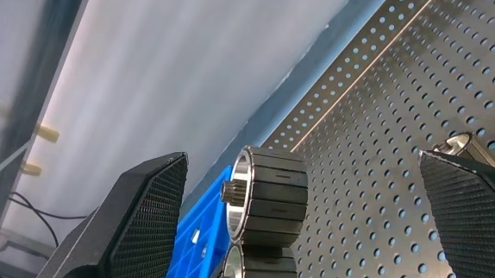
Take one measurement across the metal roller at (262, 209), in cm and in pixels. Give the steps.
Physical size ~ 3.7 cm
Edges: (259, 244), (268, 149)
Size in the image = sqrt((268 - 259)**2 + (244 - 149)**2) = 95 px
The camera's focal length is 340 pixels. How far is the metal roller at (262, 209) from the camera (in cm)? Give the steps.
Distance = focal length * physical size / size in the image = 340 * 3.7 / 95 = 13.2 cm
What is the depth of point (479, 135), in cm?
25.2
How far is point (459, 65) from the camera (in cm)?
31.2
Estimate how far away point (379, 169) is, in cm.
33.4
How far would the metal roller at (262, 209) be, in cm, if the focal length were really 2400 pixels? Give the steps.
Distance = focal length * physical size / size in the image = 2400 * 3.7 / 95 = 93.5 cm
